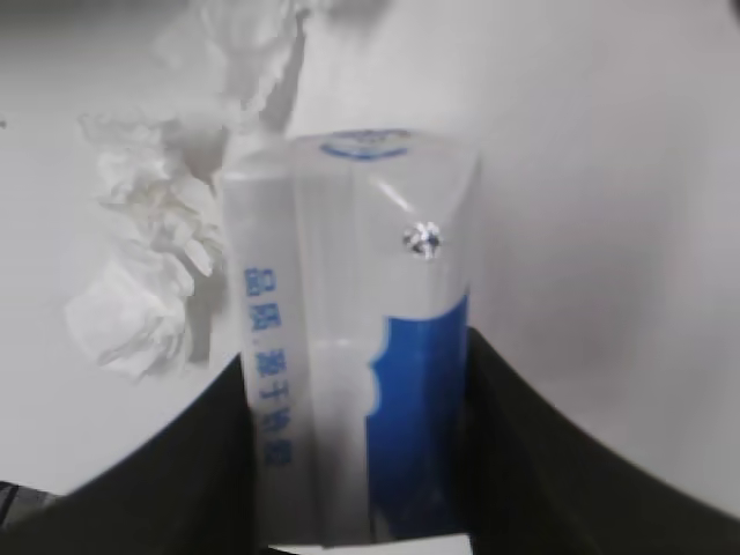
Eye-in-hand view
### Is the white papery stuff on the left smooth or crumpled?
It is crumpled.

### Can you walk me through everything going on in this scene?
Two dark gripper fingers reach in from the bottom and hold a white and blue package with blue Chinese characters down its side. Behind it is a plain pale surface with crumpled white tissue or paper on the left. The picture is a little blurry.

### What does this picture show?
A white and blue package with Chinese writing is held between two dark gripper fingers above a pale surface with crumpled white paper or tissue on it.

### What's the depth to the point seen at (346, 347) (inches)?
About 3.5 in.

### What's the distance from my viewpoint to the point at (160, 306) (inches)?
About 9.1 in.

